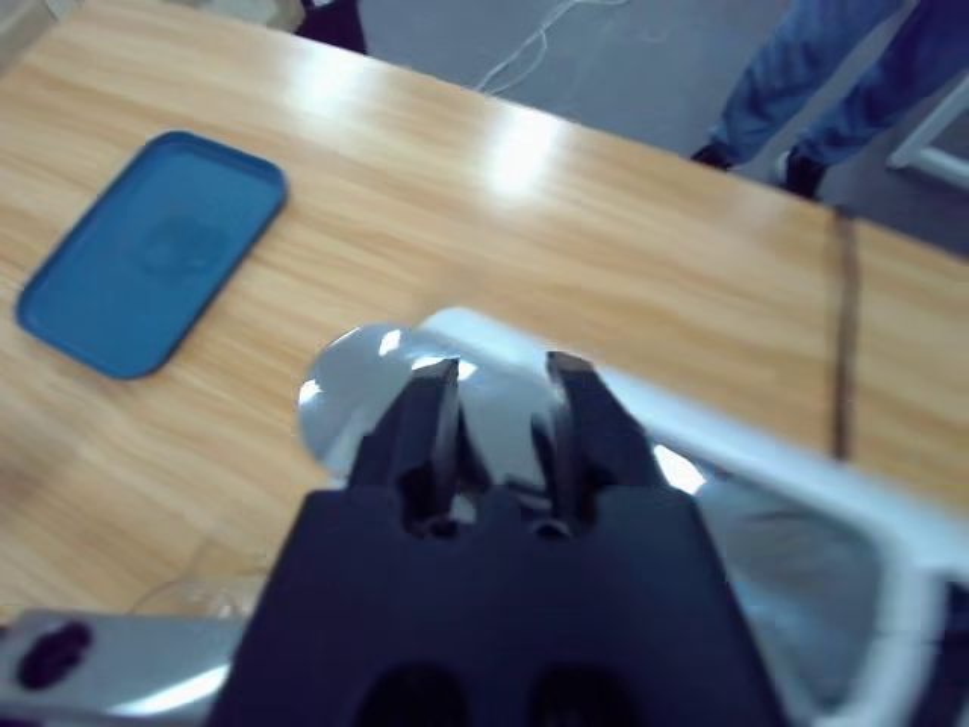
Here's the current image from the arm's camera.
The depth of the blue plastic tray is 39.9 centimeters.
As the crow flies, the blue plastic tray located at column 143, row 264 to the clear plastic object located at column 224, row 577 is 28.6 centimeters.
